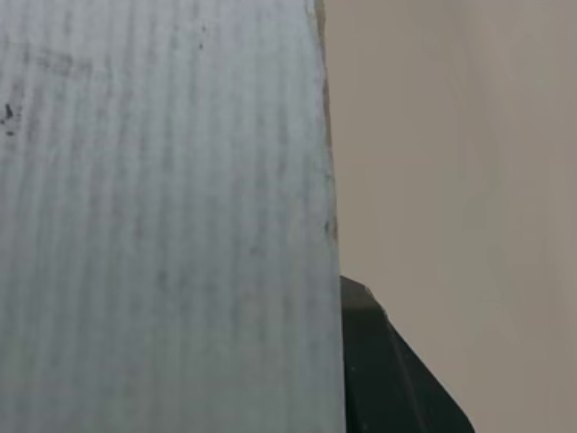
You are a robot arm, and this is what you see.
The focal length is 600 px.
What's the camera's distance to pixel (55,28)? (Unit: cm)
6 cm

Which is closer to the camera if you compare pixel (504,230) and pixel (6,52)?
pixel (6,52)

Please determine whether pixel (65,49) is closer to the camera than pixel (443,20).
yes

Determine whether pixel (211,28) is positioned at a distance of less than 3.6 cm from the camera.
no

